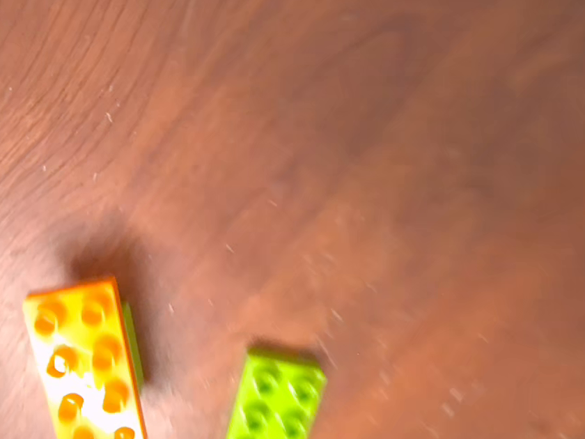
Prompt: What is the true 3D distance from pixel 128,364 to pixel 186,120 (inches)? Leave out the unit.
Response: 3.3

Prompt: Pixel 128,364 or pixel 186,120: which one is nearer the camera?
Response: pixel 128,364

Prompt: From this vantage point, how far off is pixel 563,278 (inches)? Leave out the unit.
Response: 8.5

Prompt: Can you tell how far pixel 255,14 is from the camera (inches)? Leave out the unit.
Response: 6.9

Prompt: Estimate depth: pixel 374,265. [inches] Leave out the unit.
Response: 7.8

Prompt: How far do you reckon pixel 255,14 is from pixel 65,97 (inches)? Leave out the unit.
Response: 2.8

